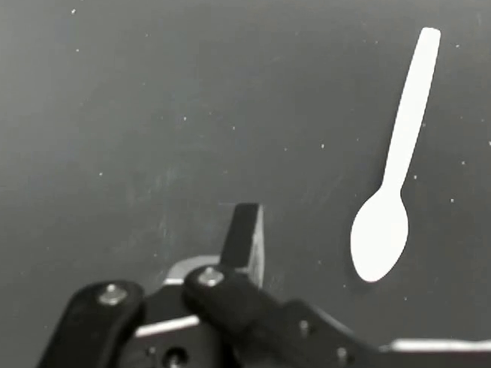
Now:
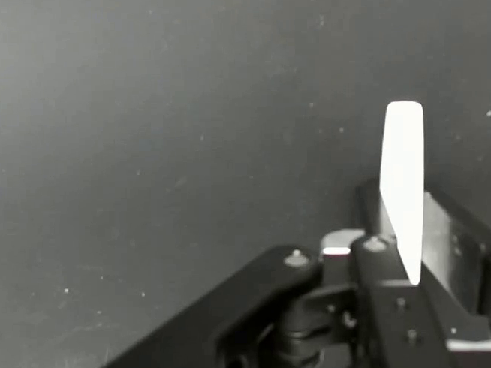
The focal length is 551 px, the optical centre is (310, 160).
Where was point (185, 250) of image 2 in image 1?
[267, 102]
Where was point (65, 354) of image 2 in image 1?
[170, 163]
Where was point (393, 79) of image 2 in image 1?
[409, 18]
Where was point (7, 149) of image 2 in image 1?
[176, 20]
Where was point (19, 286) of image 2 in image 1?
[154, 111]
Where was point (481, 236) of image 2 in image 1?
on the gripper
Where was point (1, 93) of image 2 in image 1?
out of view
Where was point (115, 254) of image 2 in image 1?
[223, 98]
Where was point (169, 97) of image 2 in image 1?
[283, 6]
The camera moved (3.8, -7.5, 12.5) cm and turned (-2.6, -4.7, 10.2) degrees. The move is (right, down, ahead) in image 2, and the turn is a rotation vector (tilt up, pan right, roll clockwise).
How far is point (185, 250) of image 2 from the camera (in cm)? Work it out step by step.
Match in image 1: (267, 102)
Lens distortion: small
Corrected for the turn = (267, 102) rotated by (2.6, 4.7, -10.2) degrees = (300, 82)
Shift in y = 82 - 250 = -168 px
Pixels from centre = 82 - 160 = -78 px
Depth = (focal length * move down - pixels from centre * move ahead) / shift = (551 * (-7.5) - (-78) * 12.5) / (-168) = (-4132.5 - (-975)) / (-168) = -3157.5 / (-168) = 18.8 cm
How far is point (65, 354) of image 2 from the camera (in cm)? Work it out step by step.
Match in image 1: (170, 163)
Lens distortion: small
Corrected for the turn = (170, 163) rotated by (2.6, 4.7, -10.2) degrees = (218, 159)
Shift in y = 159 - 354 = -195 px
Pixels from centre = 159 - 160 = -1 px
Depth = (focal length * move down - pixels from centre * move ahead) / shift = (551 * (-7.5) - (-1) * 12.5) / (-195) = (-4132.5 - (-12.5)) / (-195) = -4120 / (-195) = 21.1 cm
